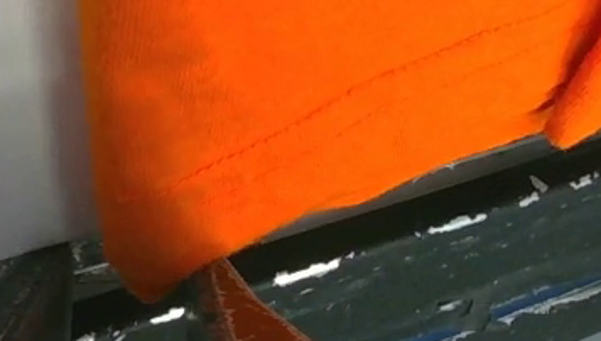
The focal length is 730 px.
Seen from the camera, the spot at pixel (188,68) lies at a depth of 99 mm.
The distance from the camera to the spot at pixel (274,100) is 113 mm.
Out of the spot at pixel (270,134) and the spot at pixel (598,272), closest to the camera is the spot at pixel (270,134).
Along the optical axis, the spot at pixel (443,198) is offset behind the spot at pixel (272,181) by 77 mm.
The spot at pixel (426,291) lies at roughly 220 mm from the camera.
